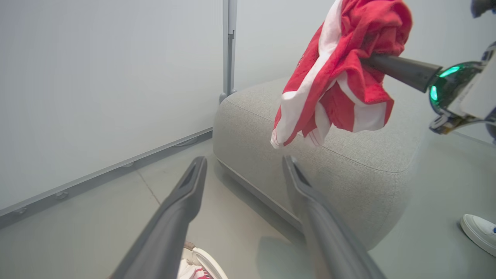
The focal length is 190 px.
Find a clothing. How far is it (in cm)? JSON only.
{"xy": [334, 94], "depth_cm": 20.5}
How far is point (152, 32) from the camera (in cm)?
59.0
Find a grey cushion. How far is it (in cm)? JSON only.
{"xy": [359, 169], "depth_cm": 35.7}
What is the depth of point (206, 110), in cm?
90.9
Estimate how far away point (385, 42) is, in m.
0.17
